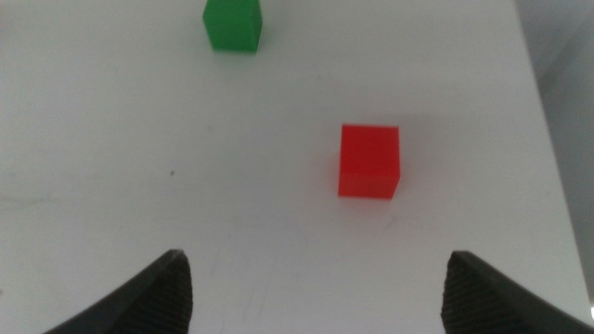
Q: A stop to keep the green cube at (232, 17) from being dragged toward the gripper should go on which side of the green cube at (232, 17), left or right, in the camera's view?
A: right
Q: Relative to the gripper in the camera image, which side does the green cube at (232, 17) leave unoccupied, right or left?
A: right
